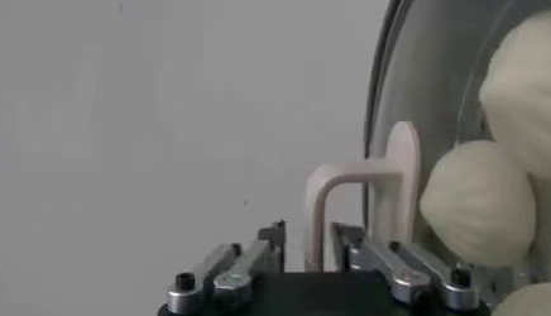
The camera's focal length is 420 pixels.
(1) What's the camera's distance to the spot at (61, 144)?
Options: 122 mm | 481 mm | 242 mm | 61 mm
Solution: 481 mm
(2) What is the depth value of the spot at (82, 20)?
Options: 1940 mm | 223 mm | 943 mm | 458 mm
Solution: 458 mm
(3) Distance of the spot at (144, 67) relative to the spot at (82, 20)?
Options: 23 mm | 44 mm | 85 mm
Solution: 85 mm
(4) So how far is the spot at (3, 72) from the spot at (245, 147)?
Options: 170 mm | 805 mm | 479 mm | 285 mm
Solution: 285 mm
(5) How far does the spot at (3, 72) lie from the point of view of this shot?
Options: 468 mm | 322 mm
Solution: 468 mm
